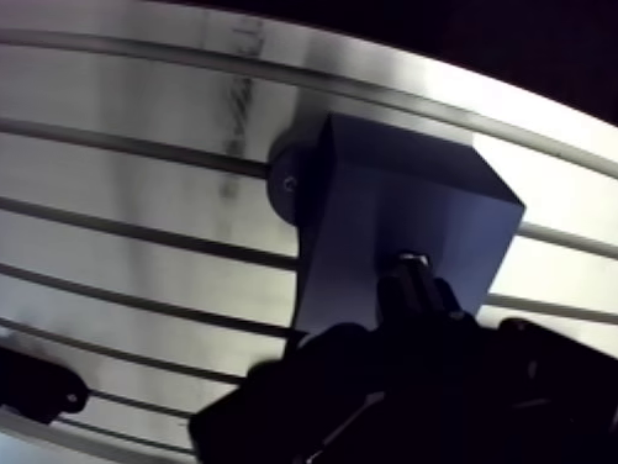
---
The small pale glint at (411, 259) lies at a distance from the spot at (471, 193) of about 33 millimetres.
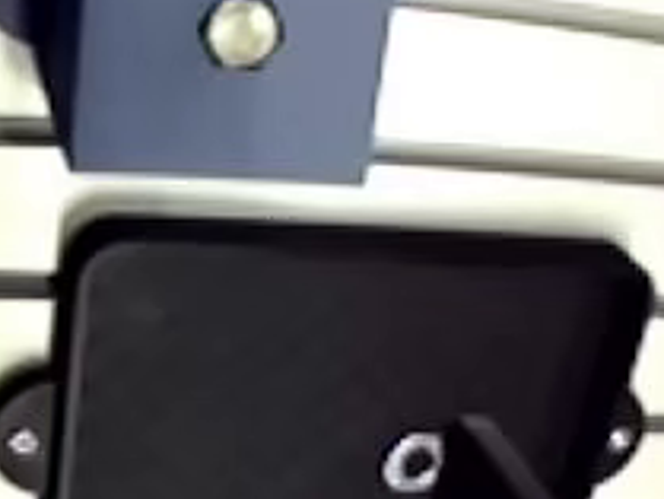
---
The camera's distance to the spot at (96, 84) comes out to 274 millimetres.
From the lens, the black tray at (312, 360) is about 401 millimetres away.
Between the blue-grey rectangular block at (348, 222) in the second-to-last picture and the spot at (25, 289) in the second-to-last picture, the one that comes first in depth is the blue-grey rectangular block at (348, 222) in the second-to-last picture.
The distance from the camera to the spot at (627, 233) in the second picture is 424 millimetres.
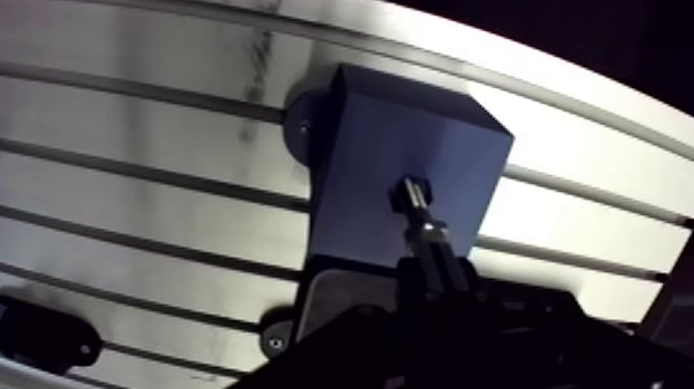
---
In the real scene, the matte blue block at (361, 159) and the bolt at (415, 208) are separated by 30 millimetres, point to point.
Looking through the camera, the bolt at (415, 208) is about 196 millimetres away.
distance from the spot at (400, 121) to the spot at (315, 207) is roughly 56 millimetres
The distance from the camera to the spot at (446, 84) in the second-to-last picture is 379 millimetres.
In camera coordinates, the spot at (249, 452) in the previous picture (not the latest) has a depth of 408 millimetres.
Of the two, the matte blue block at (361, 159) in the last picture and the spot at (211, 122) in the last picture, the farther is the spot at (211, 122) in the last picture.
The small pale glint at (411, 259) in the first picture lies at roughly 174 millimetres from the camera.
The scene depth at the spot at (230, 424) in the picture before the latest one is 401 millimetres.
